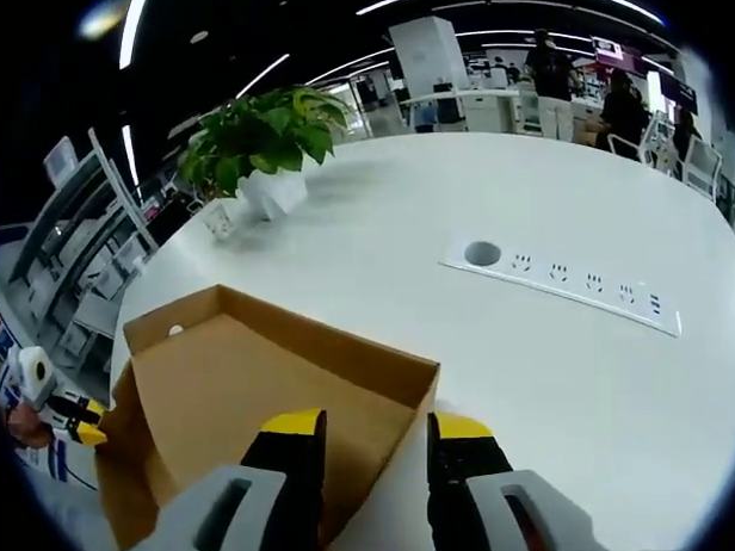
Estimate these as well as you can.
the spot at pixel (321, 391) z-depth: 0.165 m
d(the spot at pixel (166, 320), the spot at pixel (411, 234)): 0.329 m
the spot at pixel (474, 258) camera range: 0.254 m
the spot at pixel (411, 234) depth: 0.321 m
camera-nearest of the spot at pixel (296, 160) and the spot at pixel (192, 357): the spot at pixel (192, 357)
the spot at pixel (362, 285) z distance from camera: 0.277 m
